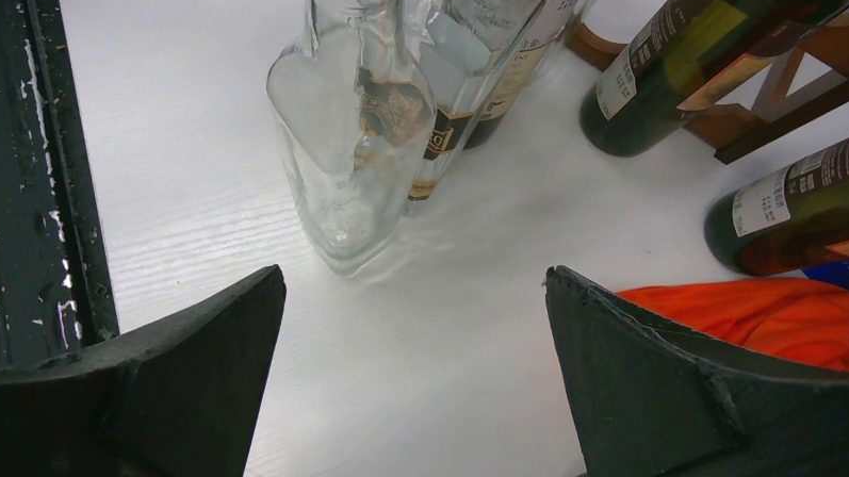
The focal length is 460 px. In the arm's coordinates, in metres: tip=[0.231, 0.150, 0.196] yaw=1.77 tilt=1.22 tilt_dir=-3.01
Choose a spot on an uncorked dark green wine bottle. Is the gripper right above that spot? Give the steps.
Uncorked dark green wine bottle: pixel (741, 11)
Going straight down, the gripper lands at: (369, 331)
Offset right in the picture ≈ 0.187 m
Offset up in the picture ≈ 0.158 m
Picture right, in the arm's axes = (cos(yaw), sin(yaw)) = (cos(1.77), sin(1.77)) = (-0.198, 0.980)
Picture up, in the arm's axes = (-sin(yaw), cos(yaw)) = (-0.980, -0.198)
Move = offset right · picture right + offset up · picture up = 0.187 · (-0.198, 0.980) + 0.158 · (-0.980, -0.198) = (-0.192, 0.152) m
New position = tip + move = (0.231, 0.150) + (-0.192, 0.152) = (0.039, 0.302) m
Length of the move = √((-0.192)² + 0.152²) = 0.245 m
Lined up (within 0.02 m)? 0.245 ≥ 0.02, so no
